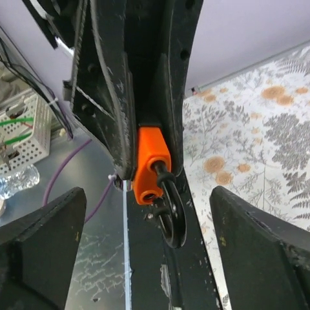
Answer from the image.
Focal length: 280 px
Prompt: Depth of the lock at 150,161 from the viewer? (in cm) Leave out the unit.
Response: 15

